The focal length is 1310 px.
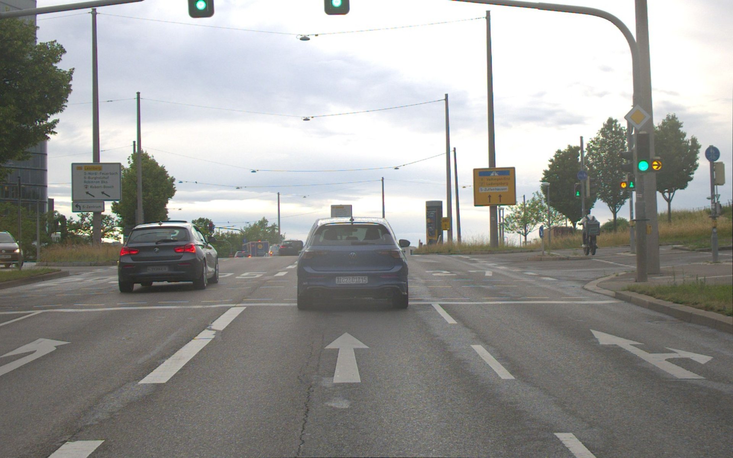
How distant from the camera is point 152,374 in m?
12.5

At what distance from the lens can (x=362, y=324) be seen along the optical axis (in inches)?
718

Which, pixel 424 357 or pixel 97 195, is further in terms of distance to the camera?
pixel 97 195

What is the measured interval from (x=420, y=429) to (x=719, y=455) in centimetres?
212

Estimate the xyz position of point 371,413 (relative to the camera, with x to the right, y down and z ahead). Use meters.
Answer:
(0.05, 1.43, 10.00)

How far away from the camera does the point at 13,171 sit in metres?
36.2

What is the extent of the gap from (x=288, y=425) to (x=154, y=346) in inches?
251

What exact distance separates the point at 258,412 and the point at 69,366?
3994mm

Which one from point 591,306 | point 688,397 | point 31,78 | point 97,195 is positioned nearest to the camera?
point 688,397

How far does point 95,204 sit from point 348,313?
1719 inches

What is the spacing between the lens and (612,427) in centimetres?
932

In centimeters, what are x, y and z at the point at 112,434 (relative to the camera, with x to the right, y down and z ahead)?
(-174, 144, 905)

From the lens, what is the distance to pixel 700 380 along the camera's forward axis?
1182 centimetres

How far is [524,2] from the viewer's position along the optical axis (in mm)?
27259

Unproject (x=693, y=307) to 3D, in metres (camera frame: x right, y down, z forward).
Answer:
(4.86, 1.22, 19.25)

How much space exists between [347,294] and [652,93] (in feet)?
48.3

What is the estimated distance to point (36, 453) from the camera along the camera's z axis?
8317 mm

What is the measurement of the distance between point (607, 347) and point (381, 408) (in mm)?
5234

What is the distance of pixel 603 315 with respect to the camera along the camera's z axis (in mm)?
19438

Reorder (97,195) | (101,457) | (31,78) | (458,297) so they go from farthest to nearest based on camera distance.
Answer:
(97,195) → (31,78) → (458,297) → (101,457)

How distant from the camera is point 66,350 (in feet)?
49.9

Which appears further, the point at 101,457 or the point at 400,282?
the point at 400,282

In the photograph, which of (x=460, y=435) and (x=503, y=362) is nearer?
(x=460, y=435)
